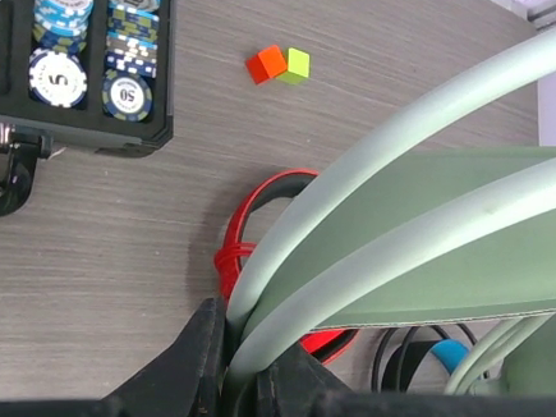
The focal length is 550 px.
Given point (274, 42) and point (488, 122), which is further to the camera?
point (488, 122)

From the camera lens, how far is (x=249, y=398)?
10.2 cm

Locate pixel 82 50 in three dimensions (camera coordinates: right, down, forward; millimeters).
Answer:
(-144, -116, 408)

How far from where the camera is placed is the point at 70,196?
0.43 m

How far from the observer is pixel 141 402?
0.08m

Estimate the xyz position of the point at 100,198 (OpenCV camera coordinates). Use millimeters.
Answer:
(-145, -8, 443)

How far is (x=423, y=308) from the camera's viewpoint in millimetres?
104

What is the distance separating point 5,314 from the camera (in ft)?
1.27

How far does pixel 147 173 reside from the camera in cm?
47.0

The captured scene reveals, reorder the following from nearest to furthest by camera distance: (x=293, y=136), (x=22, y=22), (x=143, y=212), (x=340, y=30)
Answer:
(x=22, y=22)
(x=143, y=212)
(x=293, y=136)
(x=340, y=30)

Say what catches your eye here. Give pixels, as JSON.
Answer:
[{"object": "red headphones", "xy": [230, 262]}]

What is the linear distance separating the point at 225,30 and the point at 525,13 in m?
0.55

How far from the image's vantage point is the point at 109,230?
17.42 inches

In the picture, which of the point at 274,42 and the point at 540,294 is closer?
the point at 540,294

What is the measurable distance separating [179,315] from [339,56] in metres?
0.34

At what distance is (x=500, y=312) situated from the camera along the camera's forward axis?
0.10m

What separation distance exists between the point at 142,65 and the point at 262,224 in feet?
0.62

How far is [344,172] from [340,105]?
53.0 cm
